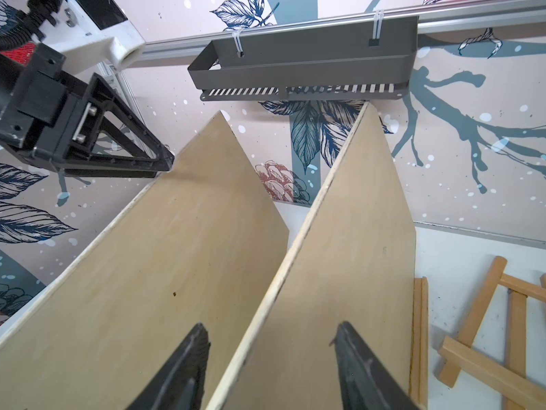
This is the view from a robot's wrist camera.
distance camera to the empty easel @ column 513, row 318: 40 cm
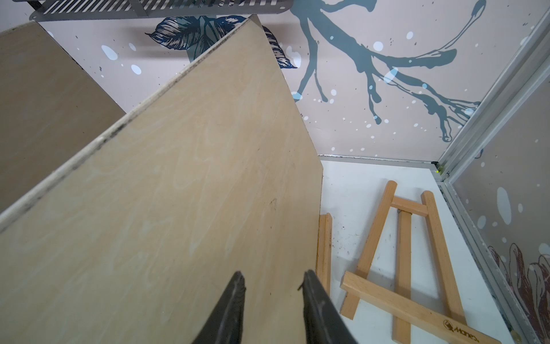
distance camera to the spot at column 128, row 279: 9 cm
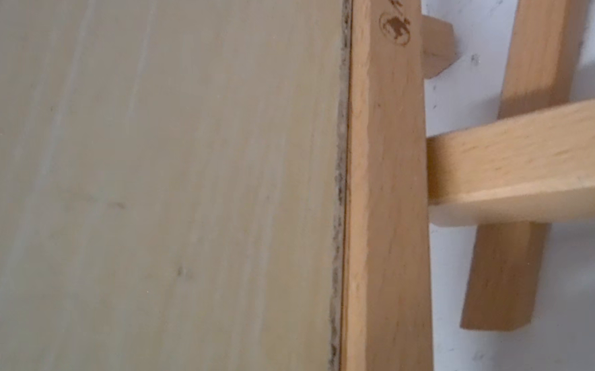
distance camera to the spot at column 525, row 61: 15 cm
